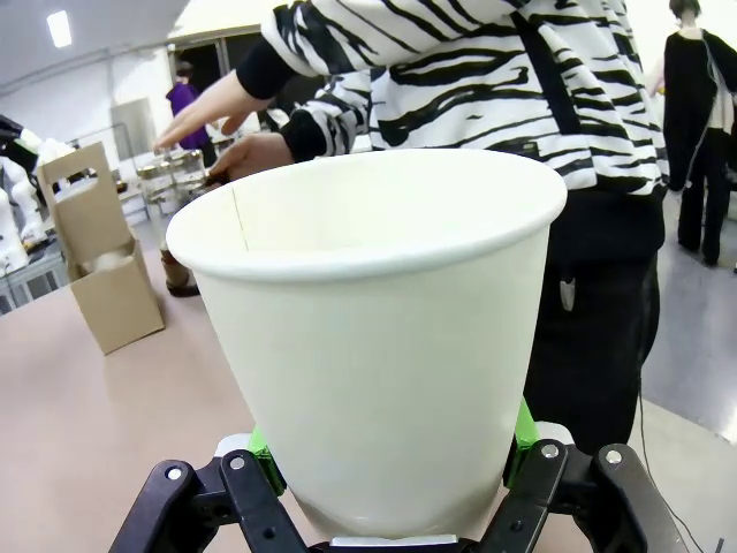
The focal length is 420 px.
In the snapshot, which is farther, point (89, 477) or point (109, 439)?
point (109, 439)

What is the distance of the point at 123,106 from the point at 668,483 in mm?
6744

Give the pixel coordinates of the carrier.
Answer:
(97, 271)

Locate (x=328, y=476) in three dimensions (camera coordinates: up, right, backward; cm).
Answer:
(-4.2, -0.9, -8.7)

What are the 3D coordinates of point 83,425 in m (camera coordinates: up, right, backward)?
(-0.121, -0.249, -0.292)

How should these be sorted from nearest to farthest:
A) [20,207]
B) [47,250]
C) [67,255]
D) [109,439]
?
[109,439] < [67,255] < [47,250] < [20,207]

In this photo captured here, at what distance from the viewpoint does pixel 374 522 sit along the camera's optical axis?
94 mm

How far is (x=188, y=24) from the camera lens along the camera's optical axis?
15.656 feet

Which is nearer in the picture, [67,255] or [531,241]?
[531,241]

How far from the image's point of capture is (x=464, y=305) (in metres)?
0.07

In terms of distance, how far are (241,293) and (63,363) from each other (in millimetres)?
477

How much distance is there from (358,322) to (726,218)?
4116 mm

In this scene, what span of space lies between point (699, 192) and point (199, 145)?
4.20 m

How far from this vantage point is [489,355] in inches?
2.91

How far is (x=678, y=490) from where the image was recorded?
919mm

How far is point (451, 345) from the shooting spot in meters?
0.07

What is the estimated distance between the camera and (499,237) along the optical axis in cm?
6.0

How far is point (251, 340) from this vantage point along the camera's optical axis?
0.233ft
